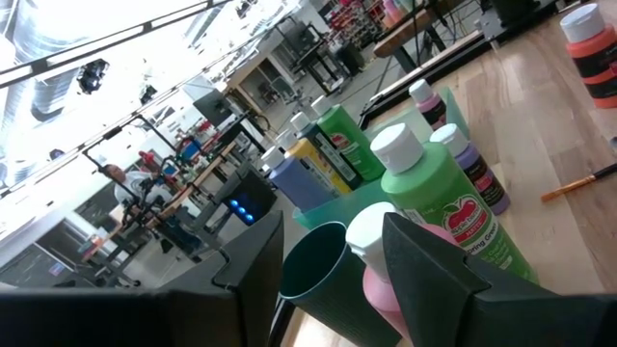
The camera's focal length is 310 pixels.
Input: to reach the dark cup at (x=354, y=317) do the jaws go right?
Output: Yes
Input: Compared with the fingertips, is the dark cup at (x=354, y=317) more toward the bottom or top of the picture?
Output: Bottom
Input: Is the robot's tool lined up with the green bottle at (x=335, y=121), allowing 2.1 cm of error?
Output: No
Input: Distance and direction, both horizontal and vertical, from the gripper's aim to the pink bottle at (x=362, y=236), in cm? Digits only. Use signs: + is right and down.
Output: [+1.2, +1.3]
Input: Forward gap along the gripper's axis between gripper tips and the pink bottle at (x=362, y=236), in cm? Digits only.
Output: 1.8
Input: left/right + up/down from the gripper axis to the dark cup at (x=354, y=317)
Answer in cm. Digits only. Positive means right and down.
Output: [+2.4, +13.5]
